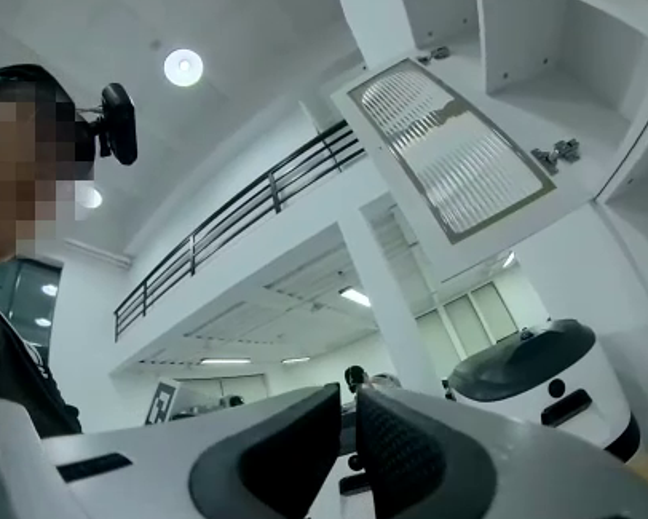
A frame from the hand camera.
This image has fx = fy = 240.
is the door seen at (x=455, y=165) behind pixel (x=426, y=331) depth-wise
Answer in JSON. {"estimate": false}
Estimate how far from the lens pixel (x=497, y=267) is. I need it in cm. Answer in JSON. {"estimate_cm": 524.7}
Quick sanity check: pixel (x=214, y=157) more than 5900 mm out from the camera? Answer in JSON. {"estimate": false}
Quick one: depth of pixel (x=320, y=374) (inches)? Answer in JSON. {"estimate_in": 249.0}
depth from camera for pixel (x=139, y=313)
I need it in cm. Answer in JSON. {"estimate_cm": 393.8}
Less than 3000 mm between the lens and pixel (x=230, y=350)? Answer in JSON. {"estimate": false}
